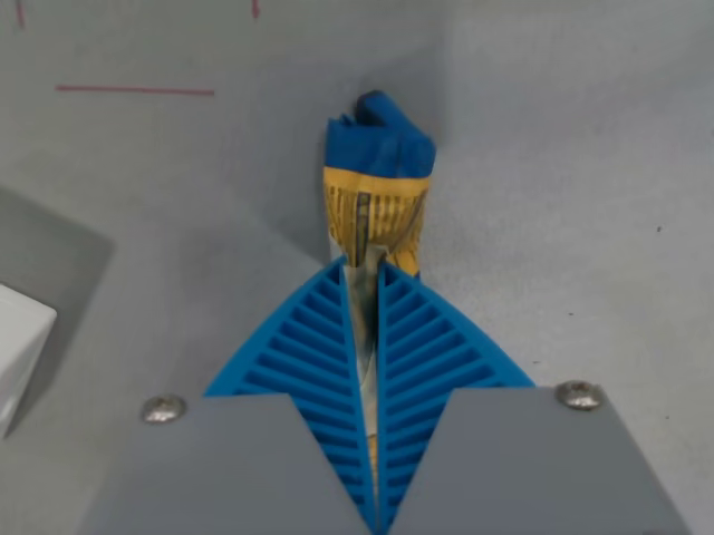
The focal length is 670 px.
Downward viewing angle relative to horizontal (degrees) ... 66
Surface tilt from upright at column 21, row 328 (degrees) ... 1
